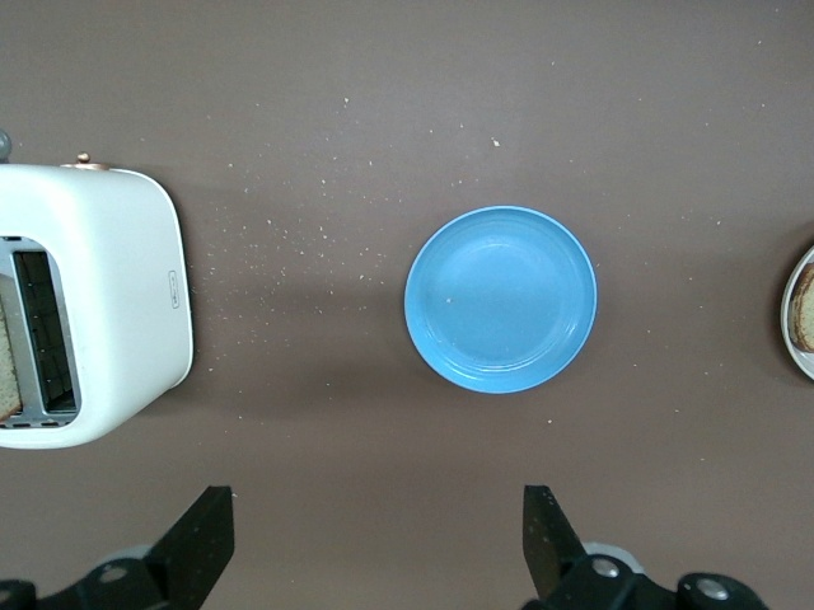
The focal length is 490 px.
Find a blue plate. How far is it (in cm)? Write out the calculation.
Pixel: (501, 300)
Edge pixels: (403, 299), (597, 299)
Size in pixels = 597 - 403 = 194 px
Actual size: about 20.0 cm
Depth = focal length * actual size / size in pixels = 490 * 20.0 / 194 = 50.5 cm
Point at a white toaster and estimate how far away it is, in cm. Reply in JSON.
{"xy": [115, 319], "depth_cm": 38.7}
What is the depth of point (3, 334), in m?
0.371
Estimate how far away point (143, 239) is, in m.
0.430
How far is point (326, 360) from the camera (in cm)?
54.5
